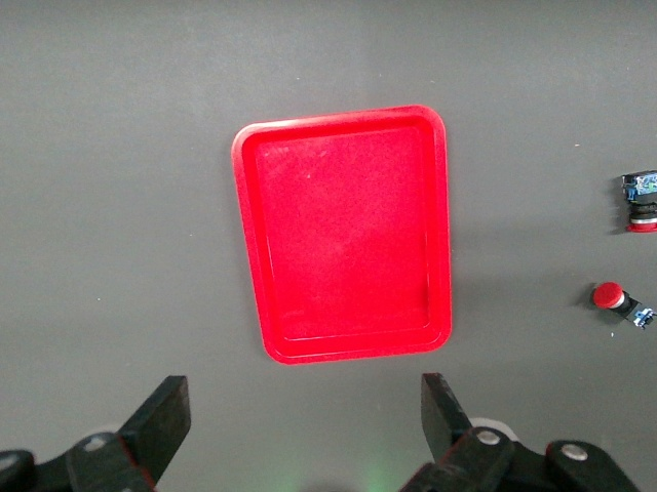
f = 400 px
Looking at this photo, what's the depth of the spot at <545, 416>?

Roughly 62.4 centimetres

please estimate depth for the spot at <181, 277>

Roughly 56.3 centimetres

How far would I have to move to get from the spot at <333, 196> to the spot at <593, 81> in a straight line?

Roughly 35.9 centimetres

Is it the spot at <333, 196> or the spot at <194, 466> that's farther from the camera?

The spot at <194, 466>

